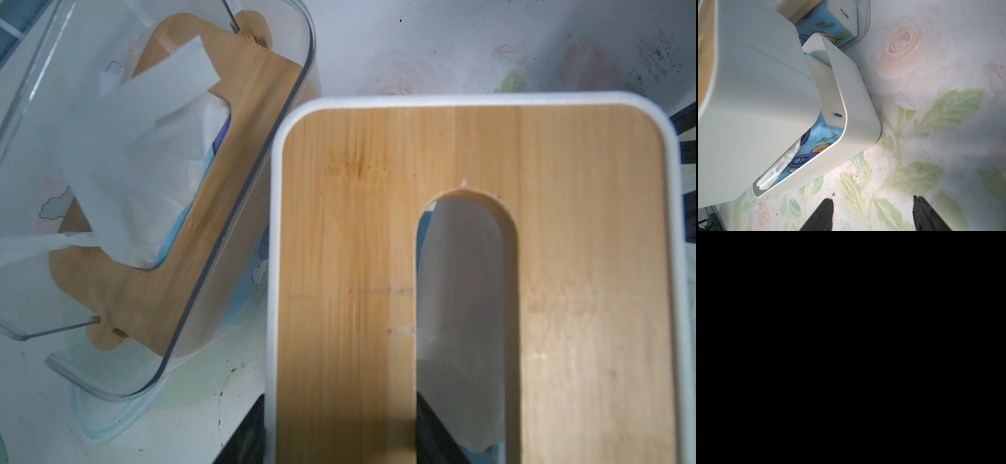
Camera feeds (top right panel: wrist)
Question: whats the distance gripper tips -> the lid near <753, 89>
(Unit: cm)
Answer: ~9 cm

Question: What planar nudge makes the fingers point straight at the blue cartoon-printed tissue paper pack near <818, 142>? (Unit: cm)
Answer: 5 cm to the left and 1 cm up

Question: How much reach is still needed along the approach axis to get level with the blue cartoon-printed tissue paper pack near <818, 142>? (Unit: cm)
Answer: ~5 cm

